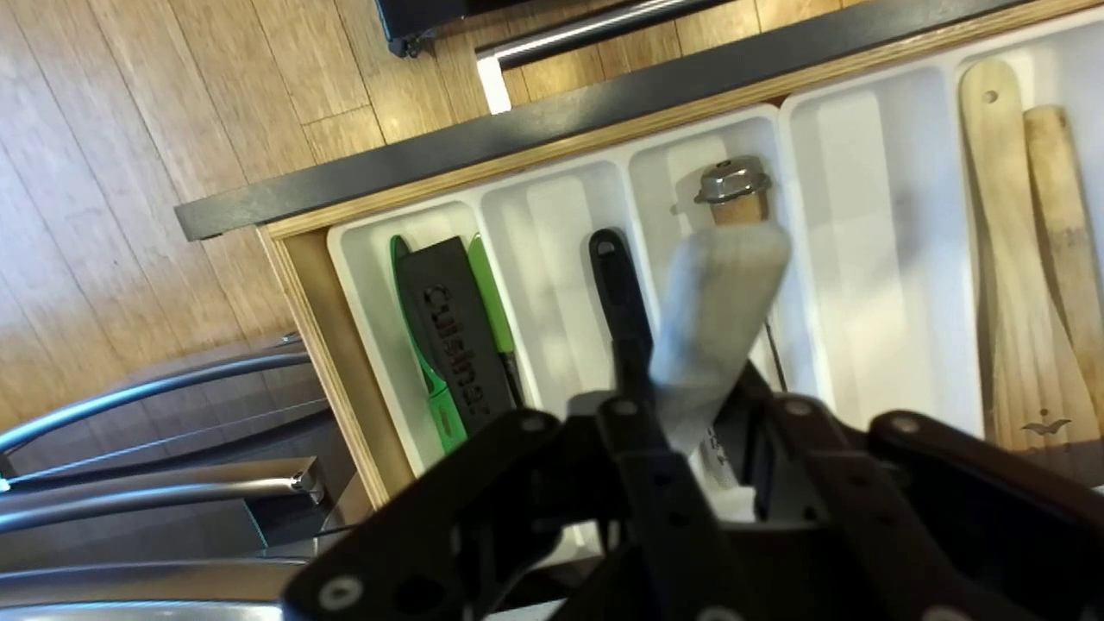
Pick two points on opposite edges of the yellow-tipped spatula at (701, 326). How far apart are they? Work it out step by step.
True size ≈ 2.1 cm
Opposite edges: (660, 310), (751, 347)
Size in the image = √((751 - 660)² + (347 - 310)²) = 98 px
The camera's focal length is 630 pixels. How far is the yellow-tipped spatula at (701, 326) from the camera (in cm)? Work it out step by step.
Depth = focal length × true size / size in the image = 630 × 2.1 / 98 = 13.5 cm
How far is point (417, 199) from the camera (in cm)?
38.0
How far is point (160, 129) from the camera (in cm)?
117.7
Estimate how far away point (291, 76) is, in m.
1.14
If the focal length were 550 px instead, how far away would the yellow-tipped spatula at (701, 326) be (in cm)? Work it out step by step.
Depth = focal length × true size / size in the image = 550 × 2.1 / 98 = 11.8 cm
